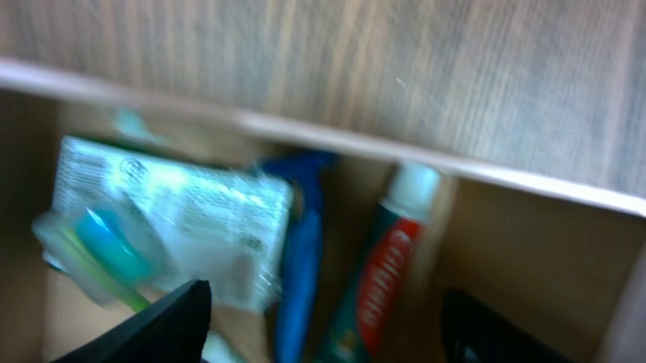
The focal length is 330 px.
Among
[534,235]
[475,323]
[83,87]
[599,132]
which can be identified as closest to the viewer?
[475,323]

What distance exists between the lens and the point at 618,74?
157 millimetres

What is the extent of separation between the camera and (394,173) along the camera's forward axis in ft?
0.492

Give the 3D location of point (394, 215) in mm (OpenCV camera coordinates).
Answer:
(29, 14, 138)

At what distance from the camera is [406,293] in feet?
0.553

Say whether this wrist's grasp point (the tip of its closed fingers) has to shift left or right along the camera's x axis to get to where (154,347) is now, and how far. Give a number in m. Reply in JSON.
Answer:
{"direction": "left", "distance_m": 0.037}

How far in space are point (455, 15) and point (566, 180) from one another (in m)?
0.102

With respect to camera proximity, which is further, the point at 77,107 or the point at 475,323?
the point at 77,107

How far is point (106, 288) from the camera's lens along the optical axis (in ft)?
0.354

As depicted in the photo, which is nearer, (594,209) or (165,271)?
(594,209)

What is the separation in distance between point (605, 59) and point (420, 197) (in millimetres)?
114

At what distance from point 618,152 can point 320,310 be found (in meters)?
0.172

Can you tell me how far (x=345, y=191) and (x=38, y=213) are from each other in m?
0.133

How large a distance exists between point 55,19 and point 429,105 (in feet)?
0.539

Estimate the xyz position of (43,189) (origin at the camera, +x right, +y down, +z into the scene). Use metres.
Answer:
(-0.121, 0.003, 0.139)

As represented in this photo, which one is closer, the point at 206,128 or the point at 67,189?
the point at 67,189

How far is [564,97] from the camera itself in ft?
0.516

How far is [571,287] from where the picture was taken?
0.085m

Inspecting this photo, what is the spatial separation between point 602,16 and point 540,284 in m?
0.137

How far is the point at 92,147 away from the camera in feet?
0.376

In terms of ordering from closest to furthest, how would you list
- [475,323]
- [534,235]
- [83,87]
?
[475,323], [534,235], [83,87]

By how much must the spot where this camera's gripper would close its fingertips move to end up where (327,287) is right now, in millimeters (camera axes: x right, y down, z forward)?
(2, 19, 69)

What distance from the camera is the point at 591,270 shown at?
0.080 m

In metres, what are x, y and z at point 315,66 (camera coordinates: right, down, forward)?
(-0.005, -0.052, 0.145)

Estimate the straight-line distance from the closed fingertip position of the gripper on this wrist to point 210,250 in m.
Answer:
0.050

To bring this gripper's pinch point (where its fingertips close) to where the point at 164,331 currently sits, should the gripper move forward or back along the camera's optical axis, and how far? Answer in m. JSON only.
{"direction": "back", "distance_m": 0.021}

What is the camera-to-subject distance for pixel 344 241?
160 mm
